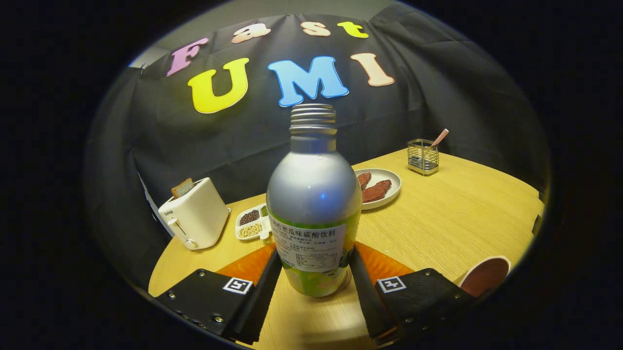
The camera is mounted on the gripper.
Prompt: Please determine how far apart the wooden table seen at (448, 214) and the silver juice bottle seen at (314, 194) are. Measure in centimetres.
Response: Around 33.9 cm

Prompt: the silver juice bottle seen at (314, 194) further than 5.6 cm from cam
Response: Yes

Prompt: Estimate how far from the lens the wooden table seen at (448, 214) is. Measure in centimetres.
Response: Around 25.0 cm

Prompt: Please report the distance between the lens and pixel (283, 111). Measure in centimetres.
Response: Around 60.3 cm

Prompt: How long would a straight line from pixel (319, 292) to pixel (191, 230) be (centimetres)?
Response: Around 32.8 cm

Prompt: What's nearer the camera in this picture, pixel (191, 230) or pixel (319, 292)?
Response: Pixel (319, 292)

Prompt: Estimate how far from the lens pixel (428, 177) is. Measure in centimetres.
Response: Around 39.0 cm

